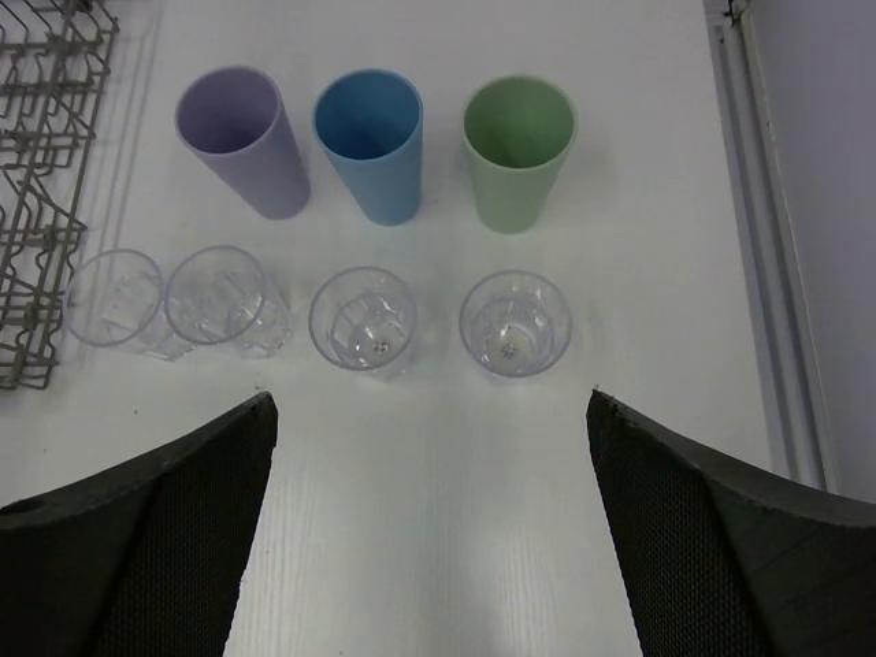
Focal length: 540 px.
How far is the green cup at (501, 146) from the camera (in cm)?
42.5
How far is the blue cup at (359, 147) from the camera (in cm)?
45.1
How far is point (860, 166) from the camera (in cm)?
44.0
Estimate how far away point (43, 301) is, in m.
0.522
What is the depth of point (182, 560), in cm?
9.4
